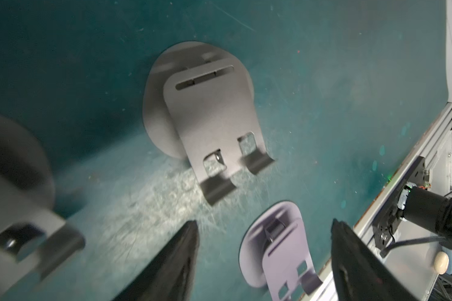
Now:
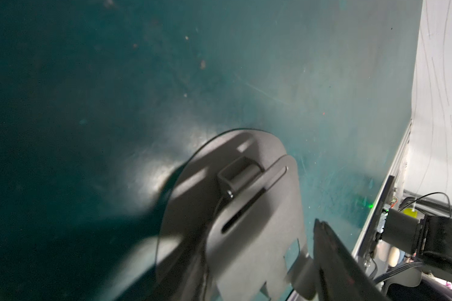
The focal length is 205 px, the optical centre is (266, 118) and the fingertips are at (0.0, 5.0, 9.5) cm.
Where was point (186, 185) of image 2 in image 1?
[161, 68]
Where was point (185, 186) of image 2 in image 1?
[160, 68]
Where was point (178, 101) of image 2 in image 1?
[166, 6]
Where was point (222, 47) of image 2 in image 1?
out of view
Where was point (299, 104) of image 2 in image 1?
[268, 36]
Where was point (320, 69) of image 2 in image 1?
[290, 12]
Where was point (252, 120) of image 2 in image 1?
[219, 37]
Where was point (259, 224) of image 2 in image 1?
[213, 104]
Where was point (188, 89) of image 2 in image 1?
out of view
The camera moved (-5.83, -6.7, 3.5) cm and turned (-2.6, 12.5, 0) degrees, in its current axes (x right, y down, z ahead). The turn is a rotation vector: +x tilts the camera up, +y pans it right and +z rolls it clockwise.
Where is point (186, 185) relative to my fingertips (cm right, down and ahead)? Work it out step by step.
In image 1: (161, 68)
Lens distortion: small
With the camera's turn undone = (161, 68) rotated by (2.6, -12.5, 0) degrees = (94, 49)
Shift in y = 49 - 185 = -136 px
Pixels from centre = 49 - 118 = -69 px
Depth = (focal length * move down - pixels from centre * move ahead) / shift = (205 * (-6.7) - (-69) * 3.5) / (-136) = (-1373.5 - (-241.5)) / (-136) = -1132 / (-136) = 8.3 cm
Right of the camera ~ -3.3 cm
Down from the camera ~ 2.5 cm
From the fingertips = (right, down, depth) - fingertips = (-3.3, 2.5, 8.3) - (0.0, 5.0, 9.5) = (-3.3, -2.5, -1.2) cm
Between the fingers? no
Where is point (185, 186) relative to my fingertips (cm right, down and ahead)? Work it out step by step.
In image 1: (160, 68)
Lens distortion: small
With the camera's turn undone = (160, 68) rotated by (2.6, -12.5, 0) degrees = (93, 49)
Shift in y = 49 - 186 = -137 px
Pixels from centre = 49 - 118 = -69 px
Depth = (focal length * move down - pixels from centre * move ahead) / shift = (205 * (-6.7) - (-69) * 3.5) / (-137) = (-1373.5 - (-241.5)) / (-137) = -1132 / (-137) = 8.3 cm
Right of the camera = (x - centre x) * depth / focal length = (185 - 266) * 8.3 / 205 = -3.3 cm
Down from the camera = (y - centre y) * depth / focal length = (186 - 118) * 8.3 / 205 = 2.8 cm
From the fingertips = (right, down, depth) - fingertips = (-3.3, 2.8, 8.3) - (0.0, 5.0, 9.5) = (-3.3, -2.2, -1.2) cm
Between the fingers? no
